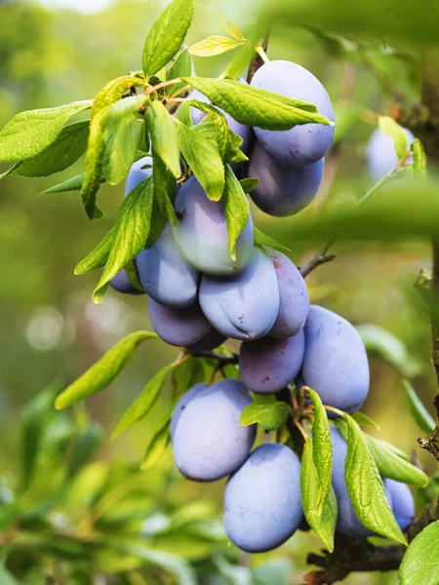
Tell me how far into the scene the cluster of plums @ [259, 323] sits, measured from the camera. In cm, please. 40.2 cm
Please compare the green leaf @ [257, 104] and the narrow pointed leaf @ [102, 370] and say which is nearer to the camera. the green leaf
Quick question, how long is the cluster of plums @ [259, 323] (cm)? 20.8 cm
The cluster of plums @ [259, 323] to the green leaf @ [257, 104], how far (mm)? 91 mm
